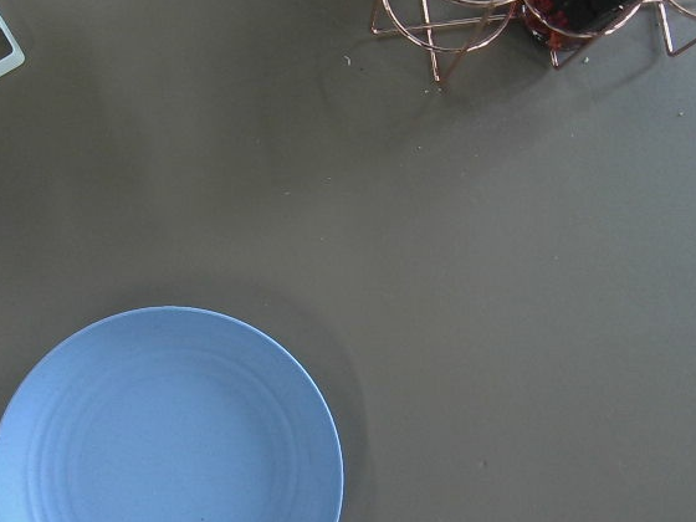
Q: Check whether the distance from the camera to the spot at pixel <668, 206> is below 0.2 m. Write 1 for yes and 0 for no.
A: 0
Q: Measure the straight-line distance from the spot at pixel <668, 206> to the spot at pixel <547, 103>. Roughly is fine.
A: Between the spot at pixel <668, 206> and the spot at pixel <547, 103>, the distance is 0.12 m.
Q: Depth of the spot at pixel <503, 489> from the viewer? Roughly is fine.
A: Judging by eye, the spot at pixel <503, 489> is 0.41 m from the camera.
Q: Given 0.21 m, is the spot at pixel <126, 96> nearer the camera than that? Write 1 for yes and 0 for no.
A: 0
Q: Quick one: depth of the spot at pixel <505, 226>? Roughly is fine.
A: The z-distance from the camera to the spot at pixel <505, 226> is 0.42 m.
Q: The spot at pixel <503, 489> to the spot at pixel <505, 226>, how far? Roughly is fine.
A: distance from the spot at pixel <503, 489> to the spot at pixel <505, 226> is roughly 0.19 m
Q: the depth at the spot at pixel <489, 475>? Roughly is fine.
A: The spot at pixel <489, 475> appears at a camera distance of 0.41 m.
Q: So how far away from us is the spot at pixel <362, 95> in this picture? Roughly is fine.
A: Judging by eye, the spot at pixel <362, 95> is 0.42 m from the camera.
